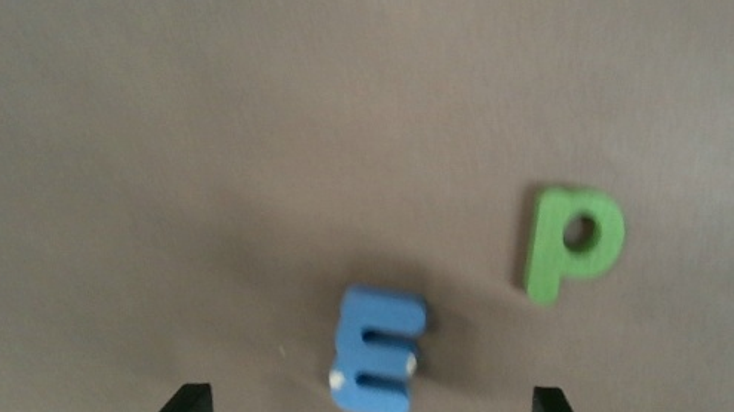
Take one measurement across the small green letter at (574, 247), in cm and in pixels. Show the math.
Actual size ≈ 2.5 cm
Endpoints: (531, 241), (619, 254)
Apparent size = sqrt((619 - 531)^2 + (254 - 241)^2) = 89 px
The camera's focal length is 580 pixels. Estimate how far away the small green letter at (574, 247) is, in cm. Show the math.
Distance from the camera = focal length * actual size / apparent size = 580 * 2.5 / 89 = 16.3 cm
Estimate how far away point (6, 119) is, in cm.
15.6
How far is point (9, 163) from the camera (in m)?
0.158
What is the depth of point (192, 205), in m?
0.160
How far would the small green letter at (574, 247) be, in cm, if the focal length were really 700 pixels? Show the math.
Distance from the camera = focal length * actual size / apparent size = 700 * 2.5 / 89 = 19.7 cm
